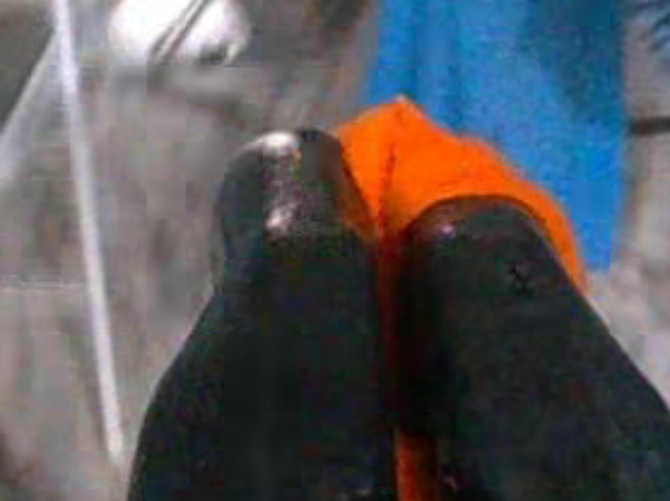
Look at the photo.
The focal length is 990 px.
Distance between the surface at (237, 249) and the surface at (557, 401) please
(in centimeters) 2.7 cm
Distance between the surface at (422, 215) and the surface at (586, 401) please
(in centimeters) 2.6 cm
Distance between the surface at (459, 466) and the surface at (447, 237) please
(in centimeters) 2.0 cm
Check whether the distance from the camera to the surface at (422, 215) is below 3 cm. nope
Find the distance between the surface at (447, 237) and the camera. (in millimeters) 77 mm
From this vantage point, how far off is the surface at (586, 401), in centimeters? 6.3 cm
